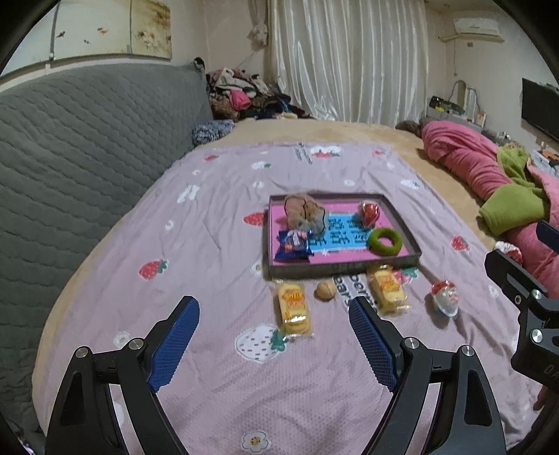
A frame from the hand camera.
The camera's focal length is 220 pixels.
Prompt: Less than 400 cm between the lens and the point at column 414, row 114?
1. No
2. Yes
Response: 2.

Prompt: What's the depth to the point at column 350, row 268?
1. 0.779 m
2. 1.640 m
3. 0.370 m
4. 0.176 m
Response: 3.

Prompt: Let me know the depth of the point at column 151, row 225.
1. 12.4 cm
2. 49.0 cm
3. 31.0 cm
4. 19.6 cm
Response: 2.

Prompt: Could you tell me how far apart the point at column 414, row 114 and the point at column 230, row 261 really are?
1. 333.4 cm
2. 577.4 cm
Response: 1.

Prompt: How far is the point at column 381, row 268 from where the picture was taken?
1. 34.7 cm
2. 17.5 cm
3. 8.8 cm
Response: 1.

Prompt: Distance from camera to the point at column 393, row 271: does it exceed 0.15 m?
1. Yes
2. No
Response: 1.

